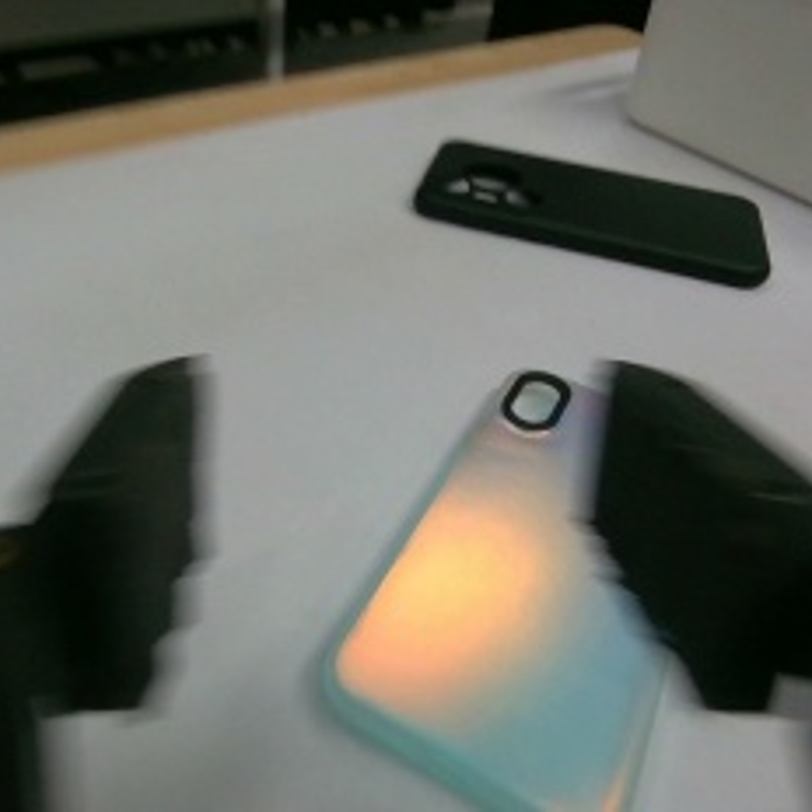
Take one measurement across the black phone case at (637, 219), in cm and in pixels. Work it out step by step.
Actual span ≈ 16.2 cm
Edges: (428, 173), (766, 248)
Apparent span = √((766 - 428)² + (248 - 173)²) = 346 px
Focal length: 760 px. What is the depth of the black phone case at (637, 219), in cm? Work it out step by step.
Distance from the camera = focal length × actual span / apparent span = 760 × 16.2 / 346 = 35.6 cm
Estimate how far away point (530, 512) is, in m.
0.236
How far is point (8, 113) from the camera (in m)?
1.858
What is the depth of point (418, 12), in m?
2.548
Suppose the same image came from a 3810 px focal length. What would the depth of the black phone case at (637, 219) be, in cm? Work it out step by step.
Distance from the camera = focal length × actual span / apparent span = 3810 × 16.2 / 346 = 178.4 cm
